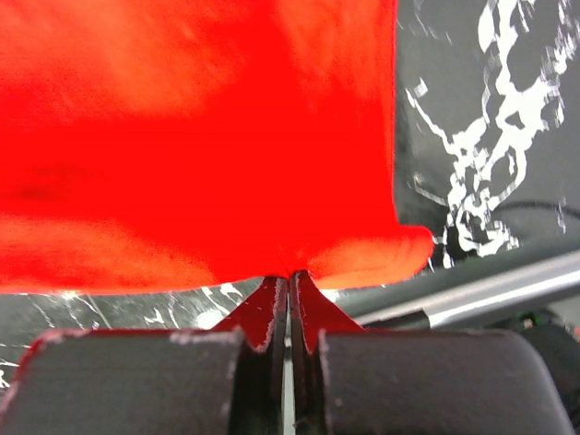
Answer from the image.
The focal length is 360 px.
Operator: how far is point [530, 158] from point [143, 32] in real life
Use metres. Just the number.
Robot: 0.220
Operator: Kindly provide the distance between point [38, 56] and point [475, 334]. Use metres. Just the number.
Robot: 0.191
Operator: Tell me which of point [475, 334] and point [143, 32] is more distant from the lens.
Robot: point [143, 32]
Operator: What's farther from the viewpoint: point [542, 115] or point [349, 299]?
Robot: point [349, 299]
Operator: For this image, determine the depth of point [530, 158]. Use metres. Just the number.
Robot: 0.215
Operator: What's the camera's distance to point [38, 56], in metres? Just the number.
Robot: 0.154
